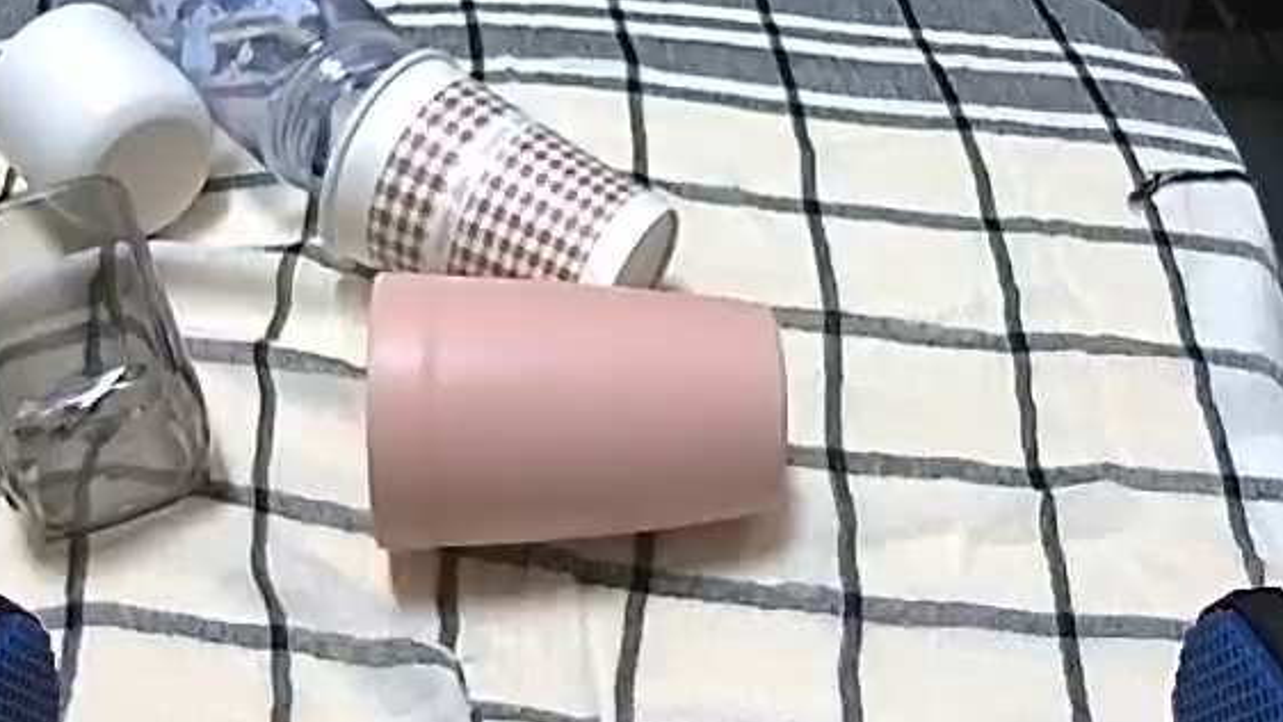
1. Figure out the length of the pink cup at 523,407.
0.104 meters end to end.
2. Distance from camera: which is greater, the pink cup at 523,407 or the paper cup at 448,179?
The paper cup, by depth.
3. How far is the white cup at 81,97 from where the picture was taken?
That's 0.438 meters.
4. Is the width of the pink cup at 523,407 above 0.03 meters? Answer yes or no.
yes
